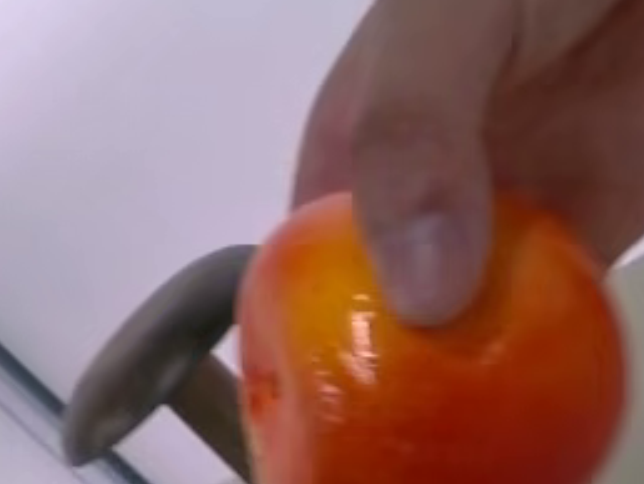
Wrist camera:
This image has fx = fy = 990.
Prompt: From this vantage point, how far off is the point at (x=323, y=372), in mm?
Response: 136

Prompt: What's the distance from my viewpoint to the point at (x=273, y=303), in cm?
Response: 14.5

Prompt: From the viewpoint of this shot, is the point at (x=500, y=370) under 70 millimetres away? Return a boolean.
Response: false

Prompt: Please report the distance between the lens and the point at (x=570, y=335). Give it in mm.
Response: 142

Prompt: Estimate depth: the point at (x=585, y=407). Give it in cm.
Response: 14.1

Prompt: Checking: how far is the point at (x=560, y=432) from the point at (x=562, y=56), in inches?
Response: 2.9

